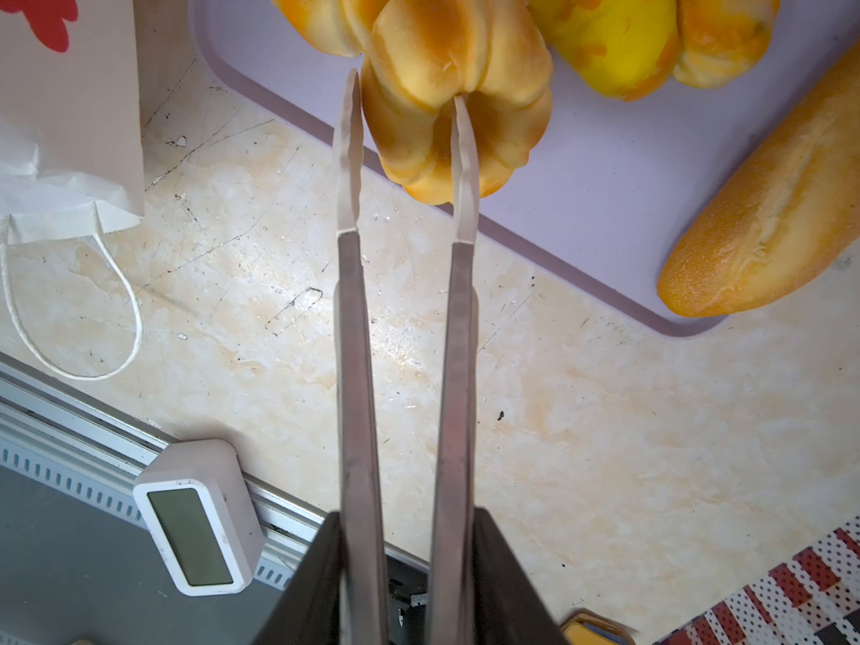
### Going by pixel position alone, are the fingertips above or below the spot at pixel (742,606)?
Above.

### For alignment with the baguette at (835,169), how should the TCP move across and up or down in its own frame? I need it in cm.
Right 21.1cm, up 7.0cm.

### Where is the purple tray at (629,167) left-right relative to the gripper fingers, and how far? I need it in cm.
Right 14.2cm.

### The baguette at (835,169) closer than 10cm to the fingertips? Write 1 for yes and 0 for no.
0

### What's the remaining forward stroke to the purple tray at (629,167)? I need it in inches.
Approximately 7.1in.

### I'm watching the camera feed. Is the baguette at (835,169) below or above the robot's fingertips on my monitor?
Above.

